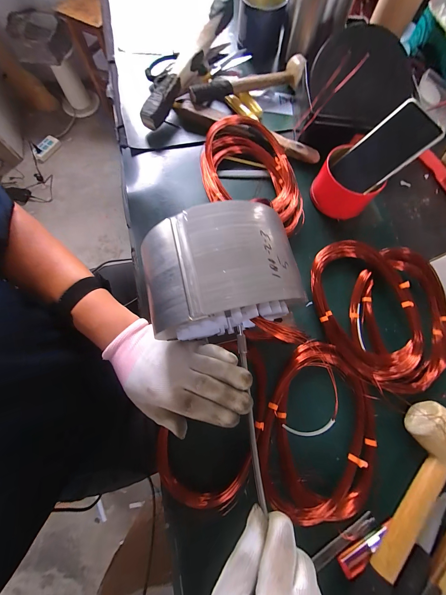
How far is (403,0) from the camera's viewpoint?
0.485 m

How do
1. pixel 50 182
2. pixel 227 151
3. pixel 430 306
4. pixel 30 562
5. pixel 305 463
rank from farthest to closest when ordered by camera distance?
pixel 50 182
pixel 30 562
pixel 227 151
pixel 430 306
pixel 305 463

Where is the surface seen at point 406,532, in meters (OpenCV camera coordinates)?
(0.214, 0.273, 0.272)

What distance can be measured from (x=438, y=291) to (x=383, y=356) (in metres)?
0.161

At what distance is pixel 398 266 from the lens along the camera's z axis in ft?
1.222

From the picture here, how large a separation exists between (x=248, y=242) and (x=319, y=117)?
1.244 ft

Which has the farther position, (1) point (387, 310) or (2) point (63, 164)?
(2) point (63, 164)

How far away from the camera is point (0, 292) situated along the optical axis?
8.77 inches

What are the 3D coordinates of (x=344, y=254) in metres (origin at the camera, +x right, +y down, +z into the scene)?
(0.204, -0.073, 0.382)

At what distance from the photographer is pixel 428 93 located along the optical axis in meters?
0.486

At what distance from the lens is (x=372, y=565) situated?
0.271 meters

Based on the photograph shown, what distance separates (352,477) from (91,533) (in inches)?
45.85

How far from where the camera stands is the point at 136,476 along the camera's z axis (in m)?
0.459

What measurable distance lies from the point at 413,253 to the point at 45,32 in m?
2.041

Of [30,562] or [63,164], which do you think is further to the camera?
[63,164]

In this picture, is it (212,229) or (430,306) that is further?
(430,306)

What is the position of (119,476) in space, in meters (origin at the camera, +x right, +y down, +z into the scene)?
(-0.191, 0.327, 0.435)

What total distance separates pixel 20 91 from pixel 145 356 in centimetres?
217.8

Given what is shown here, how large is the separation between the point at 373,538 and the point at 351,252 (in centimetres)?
38.6

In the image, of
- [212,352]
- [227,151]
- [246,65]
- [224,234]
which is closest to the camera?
[224,234]

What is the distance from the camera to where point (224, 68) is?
0.488 m

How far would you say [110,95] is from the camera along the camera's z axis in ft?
1.592

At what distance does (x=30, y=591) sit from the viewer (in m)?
0.894
